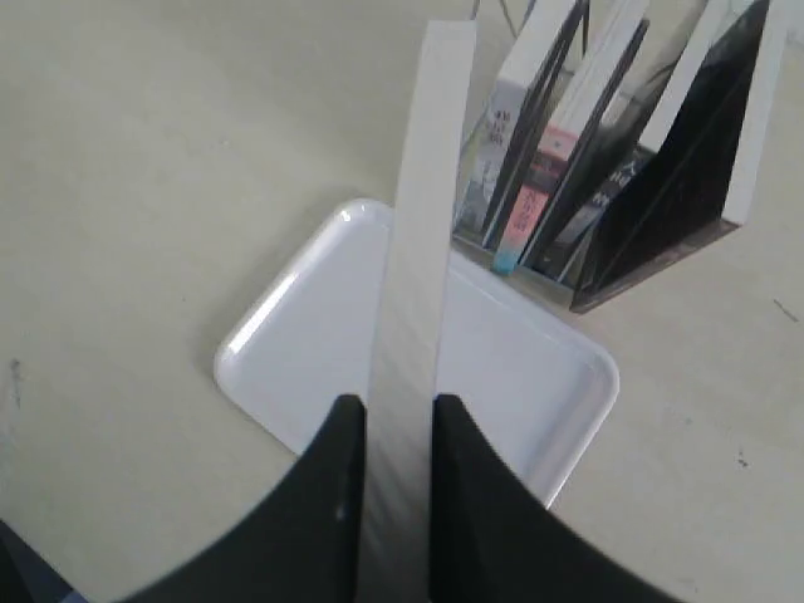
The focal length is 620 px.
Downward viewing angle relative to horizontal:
73°
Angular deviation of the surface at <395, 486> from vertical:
85°
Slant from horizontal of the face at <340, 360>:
1°
